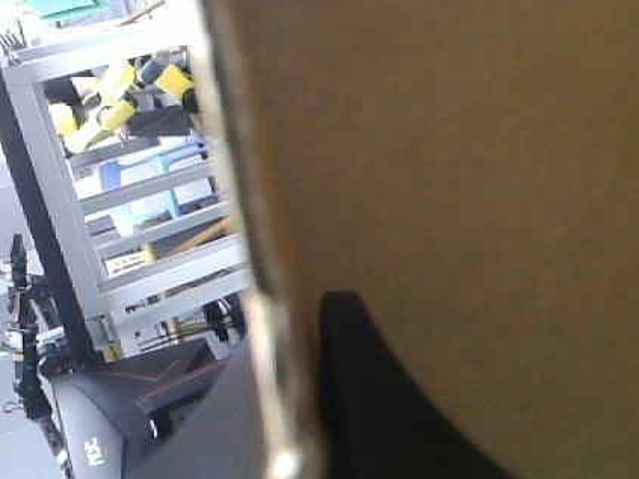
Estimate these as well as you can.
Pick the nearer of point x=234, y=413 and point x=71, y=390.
point x=234, y=413

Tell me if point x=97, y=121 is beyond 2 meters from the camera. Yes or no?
yes

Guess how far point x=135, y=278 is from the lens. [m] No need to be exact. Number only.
1.8

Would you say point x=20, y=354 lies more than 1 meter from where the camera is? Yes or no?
yes

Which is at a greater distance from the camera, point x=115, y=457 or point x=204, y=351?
point x=204, y=351

